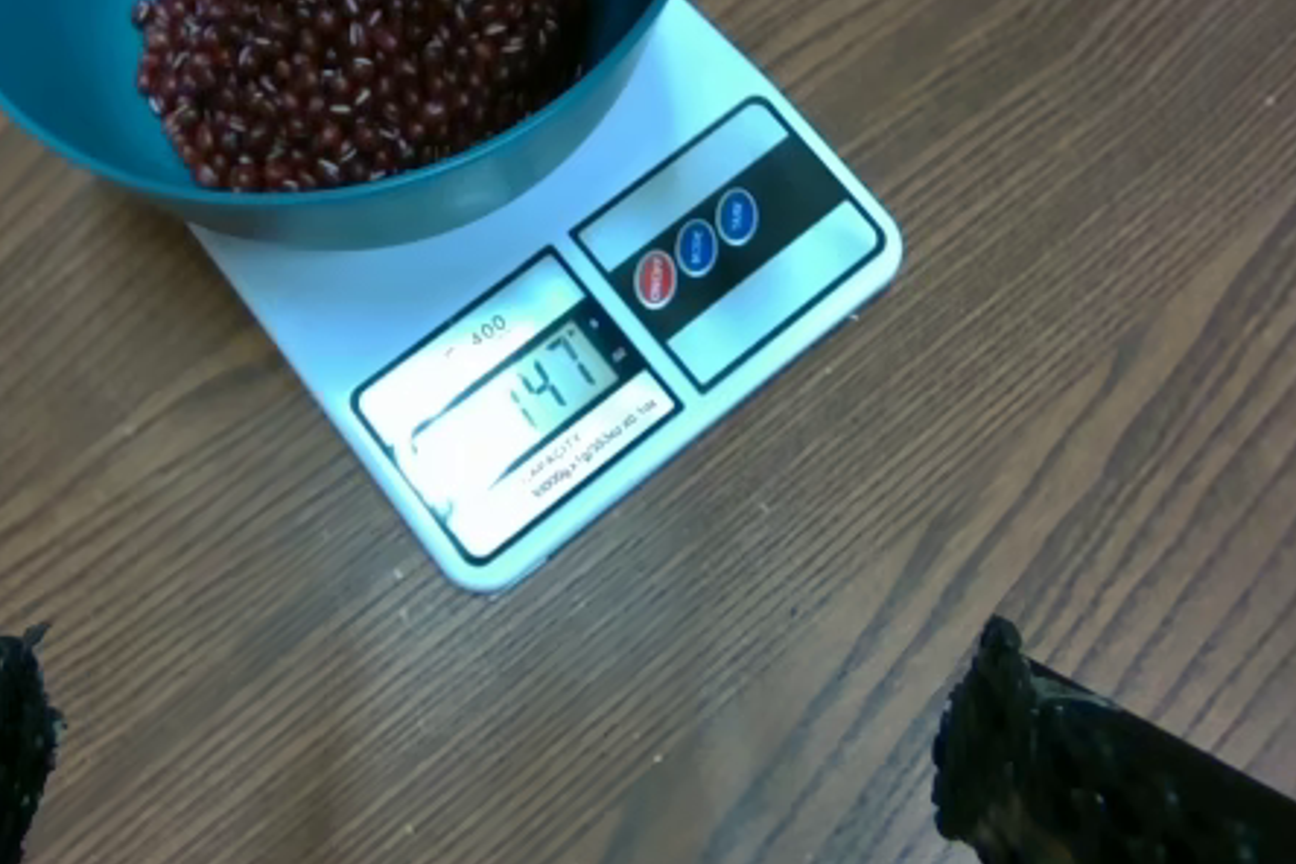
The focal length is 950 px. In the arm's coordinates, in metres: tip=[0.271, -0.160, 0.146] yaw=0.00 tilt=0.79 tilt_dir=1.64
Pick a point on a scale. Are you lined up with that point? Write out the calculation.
Scale: pixel (521, 351)
Going straight down, the gripper lands at: (549, 689)
Error right in the image ≈ -0.006 m
Error up in the image ≈ 0.083 m
Image right, in the arm's axes = (cos(yaw), sin(yaw)) = (cos(0.00), sin(0.00)) = (1.000, 0.000)
Image up, in the arm's axes = (-sin(yaw), cos(yaw)) = (0.000, 1.000)
Move = error right * image right + error up * image up = -0.006 * (1.000, 0.000) + 0.083 * (0.000, 1.000) = (-0.006, 0.083) m
Target = tip + move = (0.271, -0.160) + (-0.006, 0.083) = (0.265, -0.077) m
Length of the move = sqrt((-0.006)^2 + 0.083^2) = 0.083 m
Lined up (within 0.02 m)? 0.083 >= 0.02, so no
